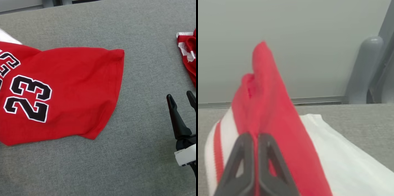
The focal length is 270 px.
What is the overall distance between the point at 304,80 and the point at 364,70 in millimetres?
119

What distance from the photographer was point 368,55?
0.543 meters

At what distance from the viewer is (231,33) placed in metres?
0.465

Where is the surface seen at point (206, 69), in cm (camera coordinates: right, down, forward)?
(-17.3, -5.5, 52.1)

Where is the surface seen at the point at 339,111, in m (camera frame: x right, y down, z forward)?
(0.039, 0.013, 0.263)

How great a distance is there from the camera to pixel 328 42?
1.684ft

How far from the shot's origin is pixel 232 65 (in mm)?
521

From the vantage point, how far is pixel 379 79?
0.609m

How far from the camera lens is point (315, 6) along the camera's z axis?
1.483 feet

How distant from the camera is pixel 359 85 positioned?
598 millimetres

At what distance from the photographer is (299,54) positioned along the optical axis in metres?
0.527

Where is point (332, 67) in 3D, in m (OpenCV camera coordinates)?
(0.071, -0.059, 0.566)

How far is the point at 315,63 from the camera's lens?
1.802ft
